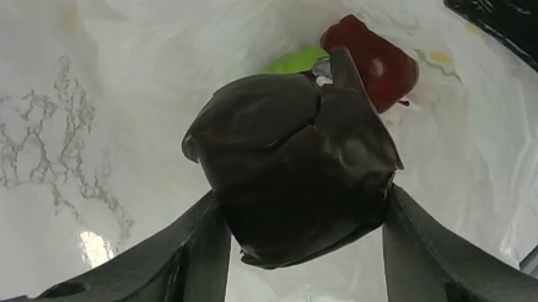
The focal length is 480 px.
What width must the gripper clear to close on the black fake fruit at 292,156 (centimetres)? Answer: 5.0 cm.
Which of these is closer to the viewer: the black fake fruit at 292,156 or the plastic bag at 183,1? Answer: The black fake fruit.
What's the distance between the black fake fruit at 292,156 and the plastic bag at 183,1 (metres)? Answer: 0.268 m.
